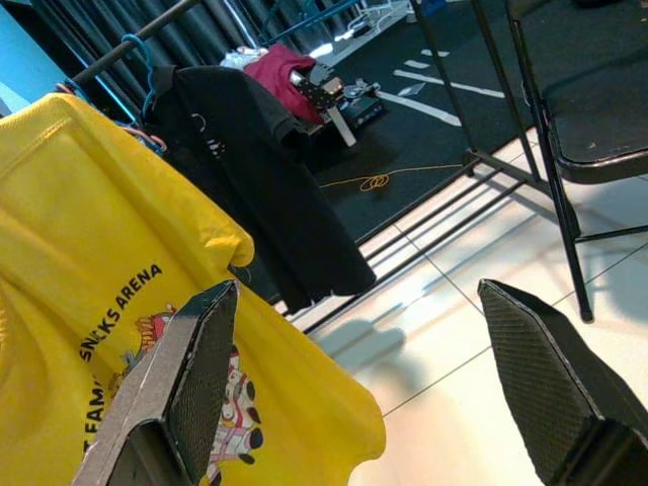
The camera sees the surface at (199, 112) at a depth of 763 mm.
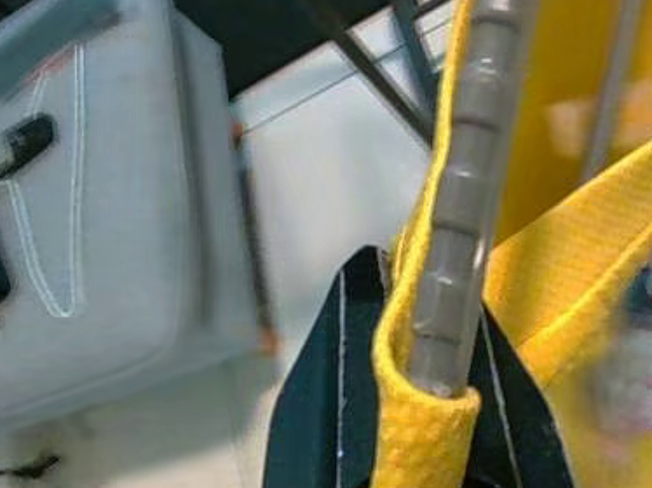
The camera sees the surface at (623, 37) at a depth of 126 mm.
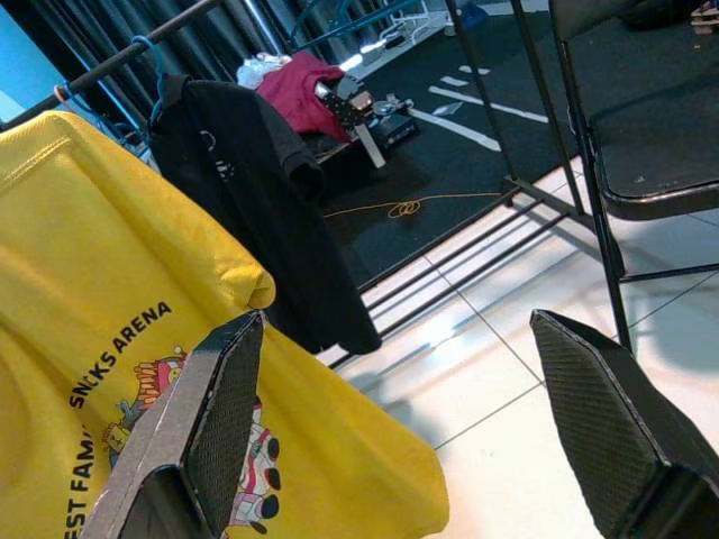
The camera sees the surface at (430, 318) at a depth of 1324 mm.
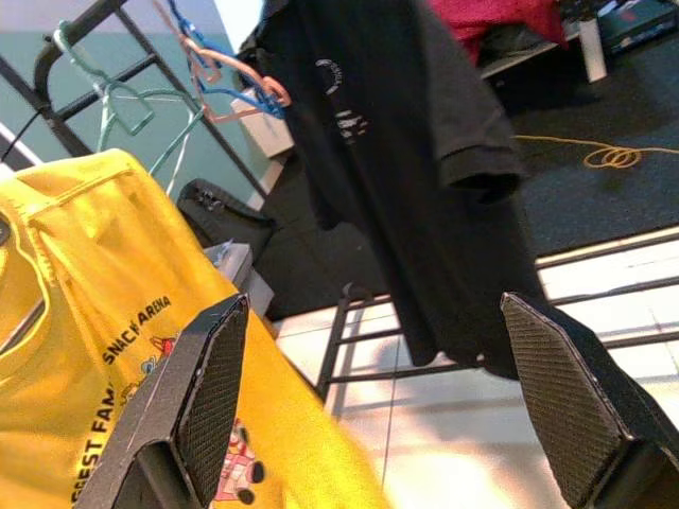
The camera sees the surface at (213, 50) at a depth of 517 mm.
